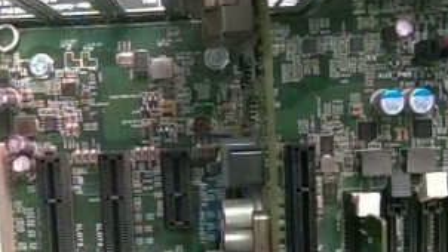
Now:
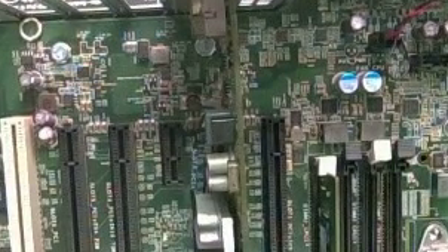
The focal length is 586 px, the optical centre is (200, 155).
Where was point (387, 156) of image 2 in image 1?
[443, 192]
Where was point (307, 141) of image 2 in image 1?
[341, 173]
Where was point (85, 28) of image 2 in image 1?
[71, 37]
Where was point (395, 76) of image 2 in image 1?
out of view
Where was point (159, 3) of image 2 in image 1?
[161, 6]
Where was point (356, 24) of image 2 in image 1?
[402, 30]
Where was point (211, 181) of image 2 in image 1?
[228, 236]
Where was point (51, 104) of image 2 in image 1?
[29, 128]
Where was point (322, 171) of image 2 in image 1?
[362, 211]
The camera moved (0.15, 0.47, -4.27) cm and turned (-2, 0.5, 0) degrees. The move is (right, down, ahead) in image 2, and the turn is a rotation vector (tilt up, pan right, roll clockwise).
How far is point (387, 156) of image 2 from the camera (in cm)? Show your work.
In image 1: (443, 192)
Lens distortion: small
With the camera's turn undone = (443, 192) rotated by (2, -0.5, 0) degrees = (437, 171)
Parallax in x = 437 - 387 = 50 px
Pixels from centre = 437 - 200 = 237 px
Depth = (focal length · move right - pixels from centre · move ahead) / parallax = (586 · 0.15 - 237 · (-4.27)) / 50 = (87.9 - (-1011.99)) / 50 = 1099.89 / 50 = 22.0 cm
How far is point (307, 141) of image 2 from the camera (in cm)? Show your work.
In image 1: (341, 173)
Lens distortion: small
With the camera's turn undone = (341, 173) rotated by (2, -0.5, 0) degrees = (336, 153)
Parallax in x = 336 - 307 = 29 px
Pixels from centre = 336 - 200 = 136 px
Depth = (focal length · move right - pixels from centre · move ahead) / parallax = (586 · 0.15 - 136 · (-4.27)) / 29 = (87.9 - (-580.72)) / 29 = 668.62 / 29 = 23.1 cm
